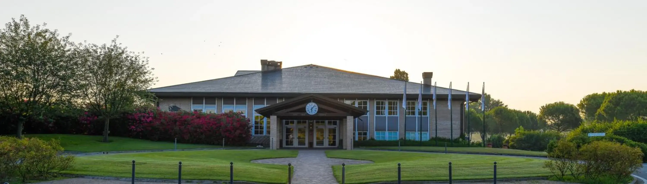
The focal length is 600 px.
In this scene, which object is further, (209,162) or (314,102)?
(314,102)

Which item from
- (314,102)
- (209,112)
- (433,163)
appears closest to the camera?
(433,163)

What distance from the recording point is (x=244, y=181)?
1819cm

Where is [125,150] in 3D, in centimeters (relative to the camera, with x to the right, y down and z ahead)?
(-1173, 348, 3559)

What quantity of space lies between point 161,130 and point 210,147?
16.7 ft

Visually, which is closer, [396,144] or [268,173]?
[268,173]

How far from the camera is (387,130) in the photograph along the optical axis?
4912 cm

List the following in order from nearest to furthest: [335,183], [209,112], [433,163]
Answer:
[335,183], [433,163], [209,112]

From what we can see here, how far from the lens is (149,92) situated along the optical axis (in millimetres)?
45594

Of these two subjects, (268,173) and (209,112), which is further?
(209,112)

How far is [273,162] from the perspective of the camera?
89.5 feet

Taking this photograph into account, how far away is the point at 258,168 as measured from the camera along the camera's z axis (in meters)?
22.2

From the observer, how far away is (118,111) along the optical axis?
4347cm

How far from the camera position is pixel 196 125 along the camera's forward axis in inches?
1713

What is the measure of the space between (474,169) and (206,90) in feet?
104

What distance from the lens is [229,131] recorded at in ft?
144

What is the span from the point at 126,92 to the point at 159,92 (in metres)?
5.47

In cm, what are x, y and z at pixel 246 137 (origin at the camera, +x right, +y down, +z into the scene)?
(-571, 339, 4447)

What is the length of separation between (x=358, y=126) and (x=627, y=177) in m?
30.2

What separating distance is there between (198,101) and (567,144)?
34322 mm

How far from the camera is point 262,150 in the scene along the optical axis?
1457 inches

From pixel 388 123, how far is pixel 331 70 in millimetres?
12488

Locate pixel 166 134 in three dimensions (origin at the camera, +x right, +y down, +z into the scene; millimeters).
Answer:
(-11576, 3106, 44250)
